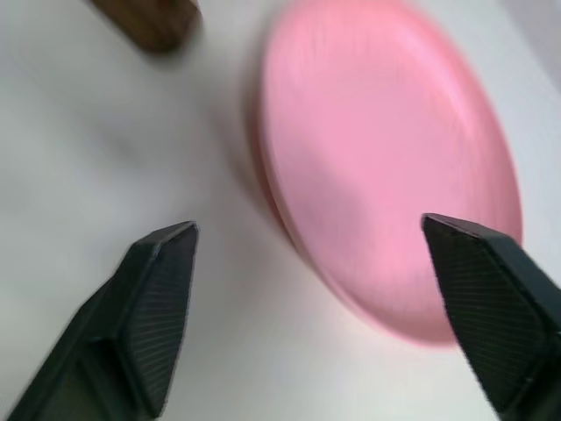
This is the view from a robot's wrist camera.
(1) What depth would a depth sensor at the camera report for the point at (x=301, y=36) in inches? No need to be exact. Don't use digits.
Solution: seven inches
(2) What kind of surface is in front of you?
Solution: A plain, pale surface
(3) is the camera less than 10 inches away from the point at (x=280, y=38)
Solution: yes
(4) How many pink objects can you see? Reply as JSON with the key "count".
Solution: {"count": 1}
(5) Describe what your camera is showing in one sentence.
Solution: A pink, plate-like oval object lies on a pale surface between two dark gripper fingers, with part of a brown object at the top edge.
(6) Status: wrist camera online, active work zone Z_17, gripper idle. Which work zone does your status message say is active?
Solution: The active work zone is Z_17.
(7) Give me the depth of the pink plate near (x=385, y=167). Report lengths in inches. No need to be exact. Don't use digits.
Solution: eight inches
